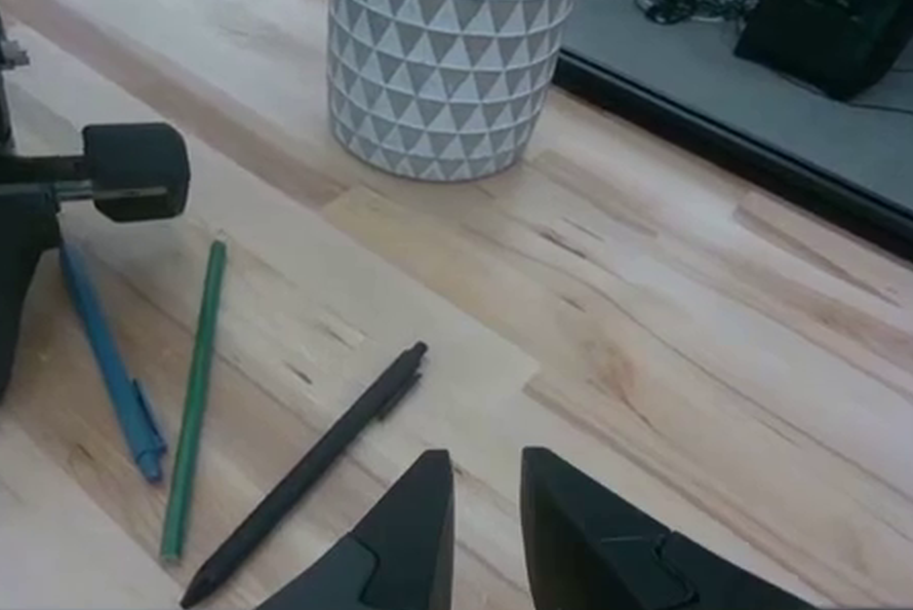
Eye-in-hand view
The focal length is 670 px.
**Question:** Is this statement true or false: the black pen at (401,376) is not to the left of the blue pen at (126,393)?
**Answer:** true

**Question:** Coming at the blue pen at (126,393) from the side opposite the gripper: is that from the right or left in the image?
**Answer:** left

